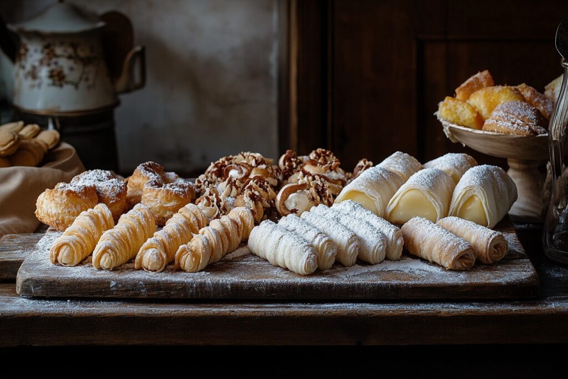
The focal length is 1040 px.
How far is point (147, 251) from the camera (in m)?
1.260
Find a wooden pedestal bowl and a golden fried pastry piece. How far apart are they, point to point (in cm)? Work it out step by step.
Wooden pedestal bowl: pixel (516, 160), depth ≈ 152.0 cm
Golden fried pastry piece: pixel (123, 238), depth ≈ 127.5 cm
Gap across the image ≈ 54.7 cm
Depth gap = 152.0 - 127.5 = 24.5 cm
Total distance = sqrt(gap across the image^2 + depth gap^2) = sqrt(54.7^2 + 24.5^2) = 59.9 cm
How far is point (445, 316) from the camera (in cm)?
120.0
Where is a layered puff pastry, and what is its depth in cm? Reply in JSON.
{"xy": [483, 195], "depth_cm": 137.7}
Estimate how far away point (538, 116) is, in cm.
143.7
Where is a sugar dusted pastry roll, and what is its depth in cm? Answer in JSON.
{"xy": [437, 244], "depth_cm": 125.9}
